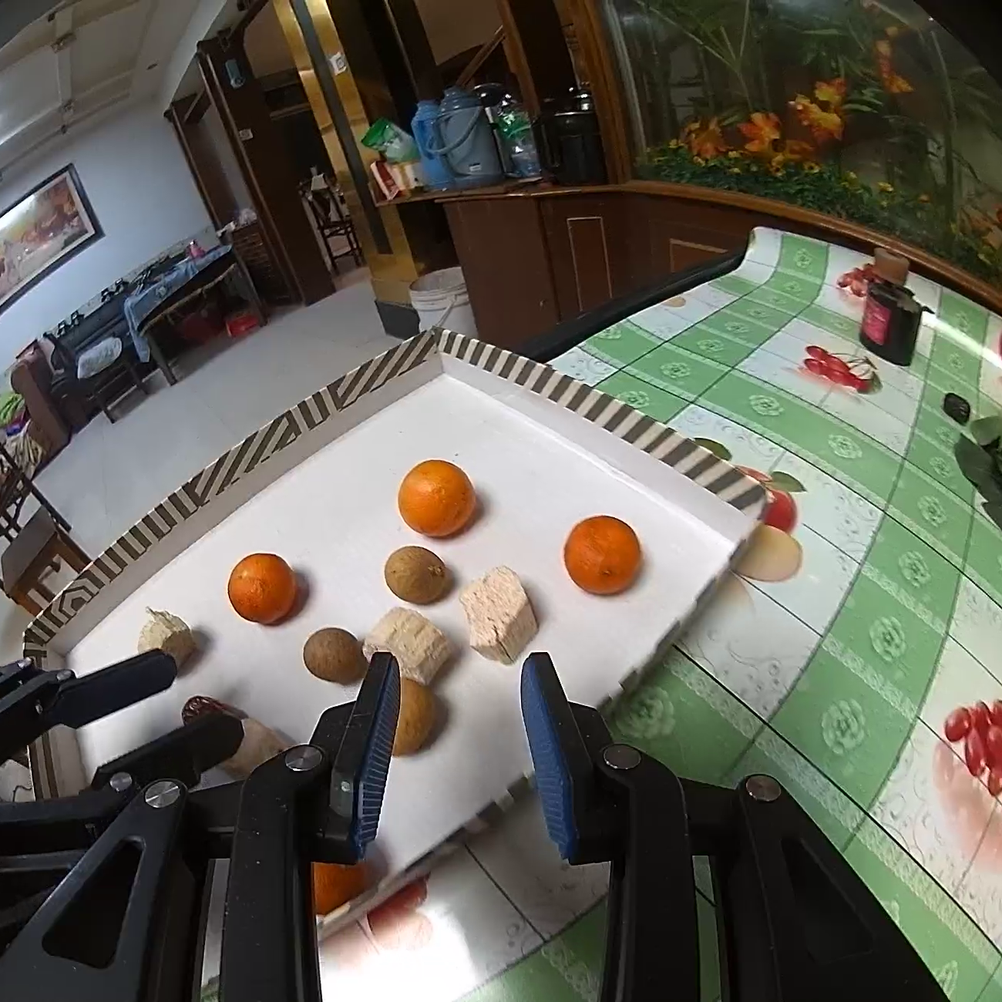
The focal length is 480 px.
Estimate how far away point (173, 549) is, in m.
0.249
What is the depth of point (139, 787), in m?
0.103
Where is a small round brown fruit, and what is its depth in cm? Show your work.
Position in the image: (416, 576)
Edges: (393, 552), (439, 598)
Apparent span = √((439 − 393)² + (598 − 552)²) = 65 px
Physical span ≈ 2.7 cm
Distance from the camera = focal length × physical span / apparent span = 480 × 2.7 / 65 = 19.9 cm
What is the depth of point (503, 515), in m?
0.221
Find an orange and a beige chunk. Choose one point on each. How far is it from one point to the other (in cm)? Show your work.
Orange: pixel (600, 547), depth ≈ 17.1 cm
Beige chunk: pixel (497, 606), depth ≈ 17.0 cm
Gap in the image plane ≈ 4.4 cm
Depth gap = 17.1 − 17.0 = 0.1 cm
Total distance = √(gap in the image plane² + depth gap²) = √(4.4² + 0.1²) = 4.4 cm
